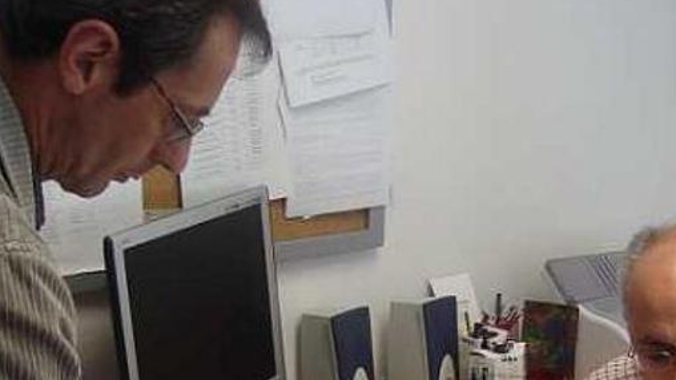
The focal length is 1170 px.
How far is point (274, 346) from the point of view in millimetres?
2097

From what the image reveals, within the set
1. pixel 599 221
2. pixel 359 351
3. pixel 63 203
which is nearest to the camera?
pixel 63 203

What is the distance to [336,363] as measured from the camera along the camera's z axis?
218 cm

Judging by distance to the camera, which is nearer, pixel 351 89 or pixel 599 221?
pixel 351 89

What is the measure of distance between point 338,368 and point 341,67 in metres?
0.57

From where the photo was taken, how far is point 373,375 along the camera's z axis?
7.54ft

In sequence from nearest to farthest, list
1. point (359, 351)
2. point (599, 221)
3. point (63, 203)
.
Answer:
point (63, 203)
point (359, 351)
point (599, 221)

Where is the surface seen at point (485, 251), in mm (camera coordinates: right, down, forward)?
(315, 133, 2517)

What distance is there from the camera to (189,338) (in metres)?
1.92

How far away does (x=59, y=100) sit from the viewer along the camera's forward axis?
947 millimetres

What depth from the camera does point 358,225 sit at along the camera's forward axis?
2.29m

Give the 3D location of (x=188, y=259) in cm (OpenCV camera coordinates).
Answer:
(-24, 11, 191)

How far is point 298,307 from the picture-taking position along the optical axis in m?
2.25

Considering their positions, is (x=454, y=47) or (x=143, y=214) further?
(x=454, y=47)

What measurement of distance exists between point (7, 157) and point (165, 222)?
0.96m

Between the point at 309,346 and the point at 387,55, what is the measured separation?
58 cm

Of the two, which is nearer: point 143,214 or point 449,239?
point 143,214

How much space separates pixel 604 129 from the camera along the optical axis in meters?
2.66

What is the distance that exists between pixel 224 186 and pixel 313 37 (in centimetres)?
33

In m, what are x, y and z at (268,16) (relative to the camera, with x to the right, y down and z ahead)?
(-0.13, -0.31, 2.09)

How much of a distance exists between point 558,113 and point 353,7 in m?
0.61

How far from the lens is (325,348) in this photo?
2191mm

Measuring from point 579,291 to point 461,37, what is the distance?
581 millimetres
